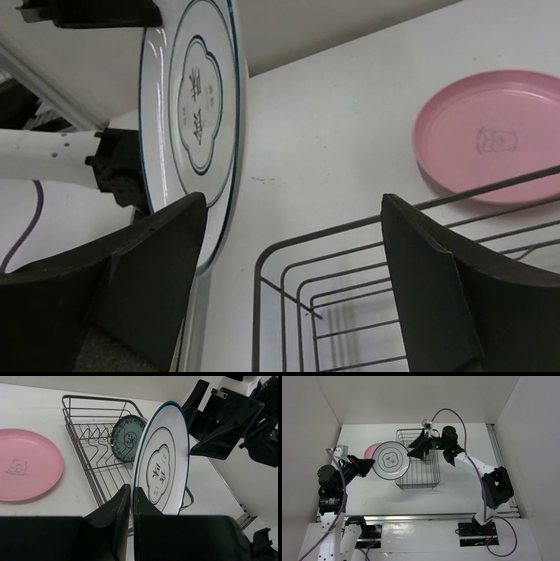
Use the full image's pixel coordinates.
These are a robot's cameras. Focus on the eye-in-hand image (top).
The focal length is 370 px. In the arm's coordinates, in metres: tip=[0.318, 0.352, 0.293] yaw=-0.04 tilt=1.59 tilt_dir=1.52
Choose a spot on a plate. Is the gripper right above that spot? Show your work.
Plate: at (190, 100)
Where the gripper would land: (400, 358)
Offset right in the image ≈ -0.063 m
Offset up in the image ≈ 0.081 m
Image right, in the arm's axes = (cos(yaw), sin(yaw)) = (cos(-0.04), sin(-0.04)) = (0.999, -0.040)
Image up, in the arm's axes = (-sin(yaw), cos(yaw)) = (0.040, 0.999)
Move = offset right × image right + offset up × image up = -0.063 × (0.999, -0.040) + 0.081 × (0.040, 0.999) = (-0.060, 0.083) m
Target = tip + move = (0.318, 0.352) + (-0.060, 0.083) = (0.258, 0.435) m
Length of the move = √((-0.060)² + 0.083²) = 0.102 m
Lined up (within 0.02 m)? 0.102 ≥ 0.02, so no
